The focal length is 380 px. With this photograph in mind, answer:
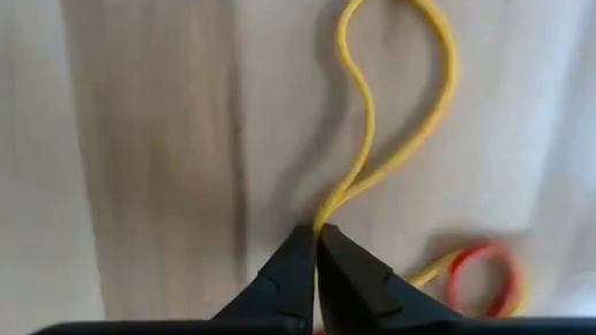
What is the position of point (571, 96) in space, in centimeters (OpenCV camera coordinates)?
(7.7, -2.0, 10.8)

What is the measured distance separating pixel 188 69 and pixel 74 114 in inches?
1.25

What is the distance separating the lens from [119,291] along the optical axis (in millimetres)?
109

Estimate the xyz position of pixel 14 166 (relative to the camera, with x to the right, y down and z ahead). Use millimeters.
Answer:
(-75, 0, 95)

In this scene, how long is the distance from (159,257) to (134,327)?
79mm

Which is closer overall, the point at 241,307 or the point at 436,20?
the point at 241,307

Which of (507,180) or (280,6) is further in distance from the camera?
(507,180)

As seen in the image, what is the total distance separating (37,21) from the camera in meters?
0.09

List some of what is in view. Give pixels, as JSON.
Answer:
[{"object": "red band", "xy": [481, 280]}, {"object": "yellow band", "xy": [397, 96]}]

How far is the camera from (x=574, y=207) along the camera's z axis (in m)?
0.12

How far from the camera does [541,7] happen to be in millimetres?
100

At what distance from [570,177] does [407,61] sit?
0.06 m

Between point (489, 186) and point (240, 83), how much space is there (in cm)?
7.8

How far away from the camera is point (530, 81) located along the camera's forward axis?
0.345 ft

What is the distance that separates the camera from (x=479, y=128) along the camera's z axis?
0.11 m

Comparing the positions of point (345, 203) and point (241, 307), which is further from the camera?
point (345, 203)

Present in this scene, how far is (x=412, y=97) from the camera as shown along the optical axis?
0.336 feet

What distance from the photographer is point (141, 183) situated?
0.329ft
